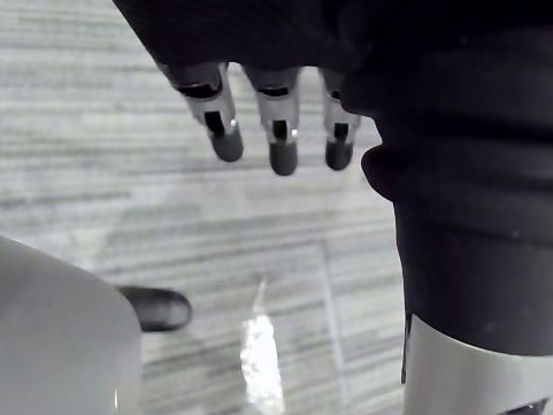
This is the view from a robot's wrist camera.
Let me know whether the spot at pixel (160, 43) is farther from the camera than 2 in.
Yes.
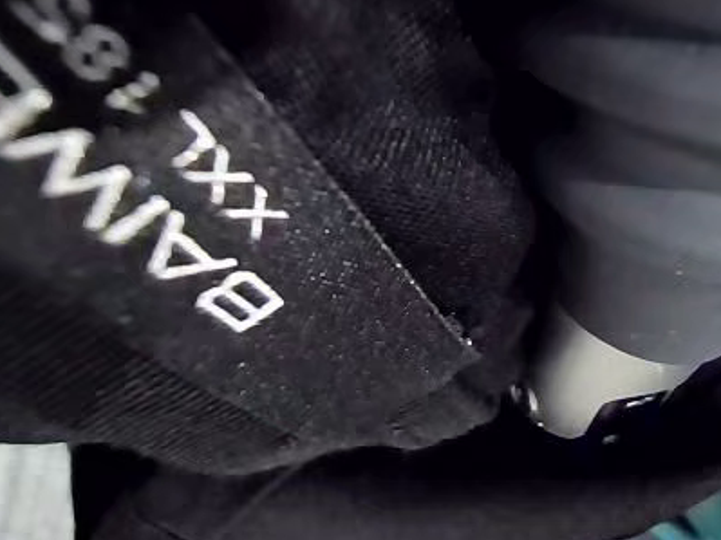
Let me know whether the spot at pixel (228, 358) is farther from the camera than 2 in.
Yes.
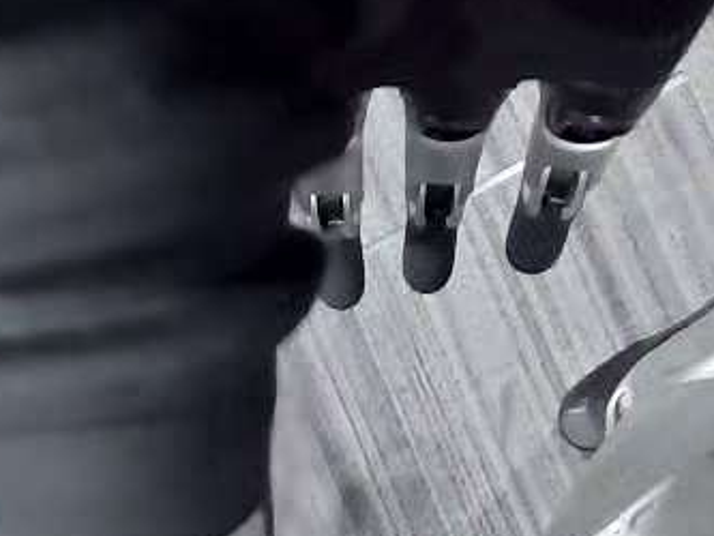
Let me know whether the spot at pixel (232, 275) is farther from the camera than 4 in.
No.
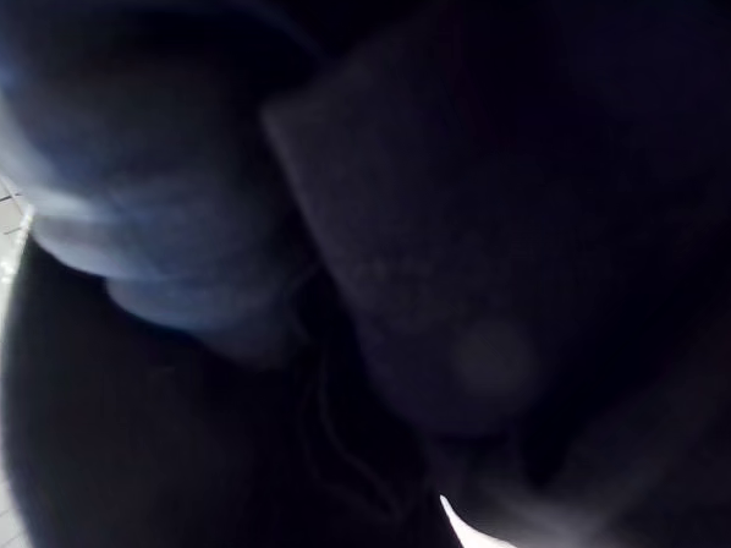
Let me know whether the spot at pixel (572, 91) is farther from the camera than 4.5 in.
No.
